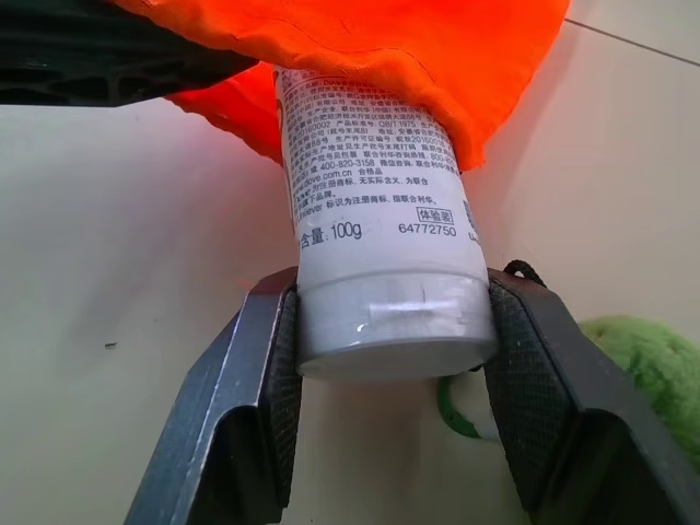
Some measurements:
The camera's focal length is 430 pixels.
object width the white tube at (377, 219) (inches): 1.4
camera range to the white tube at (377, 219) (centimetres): 7.6
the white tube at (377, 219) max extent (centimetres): 5.8
